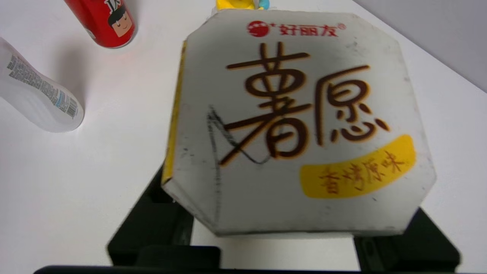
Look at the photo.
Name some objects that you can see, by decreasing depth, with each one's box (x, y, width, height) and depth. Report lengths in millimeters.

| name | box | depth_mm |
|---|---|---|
| red soda can | [65, 0, 70, 48] | 291 |
| white plastic bottle | [0, 37, 84, 95] | 234 |

